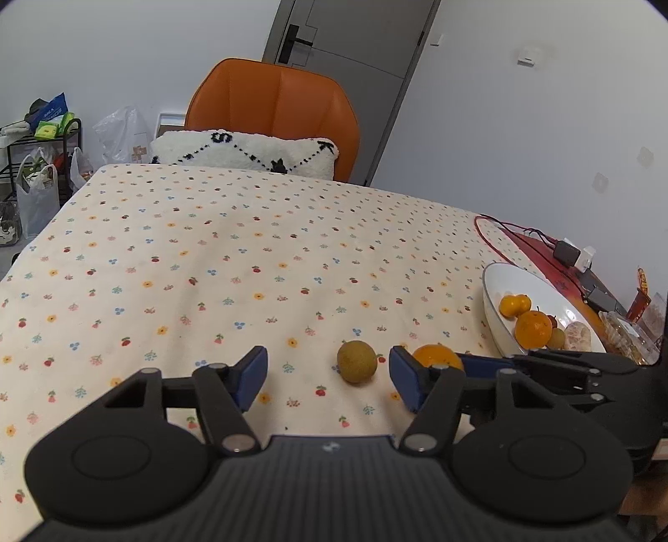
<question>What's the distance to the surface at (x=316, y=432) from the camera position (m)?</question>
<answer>That's 0.158 meters.</answer>
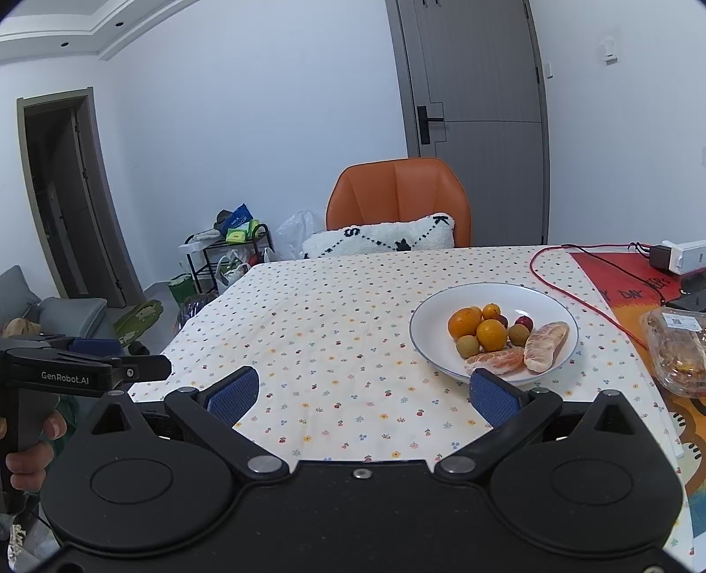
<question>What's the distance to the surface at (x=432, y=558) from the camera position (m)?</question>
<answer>That's 0.035 meters.</answer>
